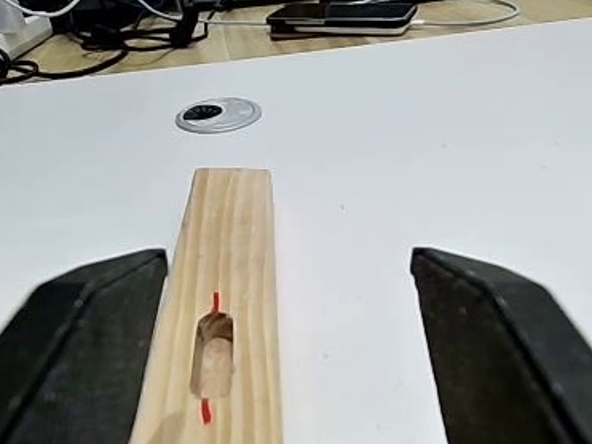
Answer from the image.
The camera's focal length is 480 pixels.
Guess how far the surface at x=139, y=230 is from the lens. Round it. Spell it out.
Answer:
Twenty-two centimetres
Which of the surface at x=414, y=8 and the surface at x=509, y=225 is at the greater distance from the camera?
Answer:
The surface at x=414, y=8
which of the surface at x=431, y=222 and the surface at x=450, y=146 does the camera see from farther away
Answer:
The surface at x=450, y=146
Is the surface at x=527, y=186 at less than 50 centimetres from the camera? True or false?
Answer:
True
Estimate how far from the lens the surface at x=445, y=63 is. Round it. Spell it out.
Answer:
Thirty-nine centimetres
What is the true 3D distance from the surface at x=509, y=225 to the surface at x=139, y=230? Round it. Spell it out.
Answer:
Seventeen centimetres
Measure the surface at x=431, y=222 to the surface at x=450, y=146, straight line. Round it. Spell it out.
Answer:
Eight centimetres
